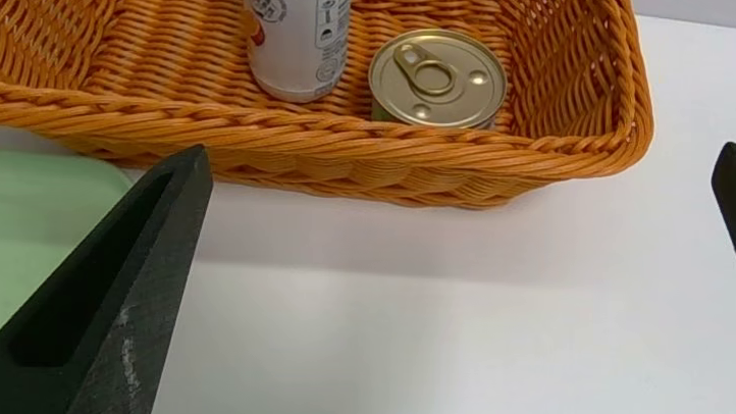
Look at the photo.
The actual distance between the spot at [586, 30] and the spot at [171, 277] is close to 27 cm.
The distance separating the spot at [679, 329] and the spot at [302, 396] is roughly 19 cm.
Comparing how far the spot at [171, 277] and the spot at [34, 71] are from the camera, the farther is the spot at [34, 71].
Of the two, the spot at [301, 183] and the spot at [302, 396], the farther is the spot at [301, 183].
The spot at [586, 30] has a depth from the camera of 32 cm.
